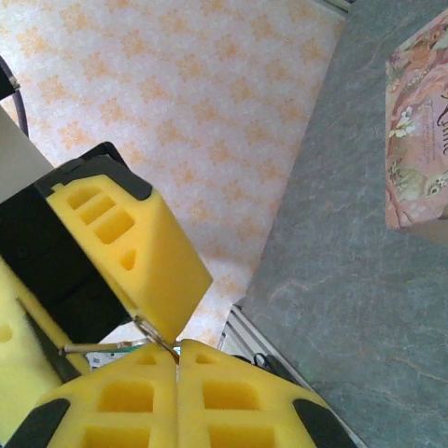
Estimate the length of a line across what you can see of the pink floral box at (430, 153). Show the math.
True span ≈ 25.0 cm
Edge pixels: (430, 21), (430, 240)
Span in the image = 240 − 21 = 219 px
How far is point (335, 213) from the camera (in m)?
0.611
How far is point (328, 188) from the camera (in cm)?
65.2
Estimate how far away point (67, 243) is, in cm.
14.1
